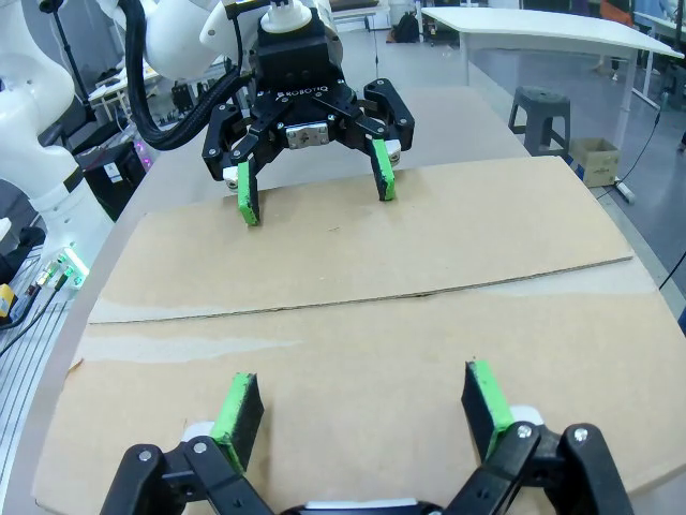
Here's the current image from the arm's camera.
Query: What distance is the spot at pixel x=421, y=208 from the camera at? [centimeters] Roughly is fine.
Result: The camera is 25 cm from the spot at pixel x=421, y=208.
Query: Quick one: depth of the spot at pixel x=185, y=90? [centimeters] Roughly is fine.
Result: It's 166 cm away.
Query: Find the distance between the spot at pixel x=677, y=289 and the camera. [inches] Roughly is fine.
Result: The spot at pixel x=677, y=289 sits about 45 in away.
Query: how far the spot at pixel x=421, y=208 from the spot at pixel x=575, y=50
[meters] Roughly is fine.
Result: Around 1.39 m.
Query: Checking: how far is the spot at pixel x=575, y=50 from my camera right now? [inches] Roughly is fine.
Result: 43 in.
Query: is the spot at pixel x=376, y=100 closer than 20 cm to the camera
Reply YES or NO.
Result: NO
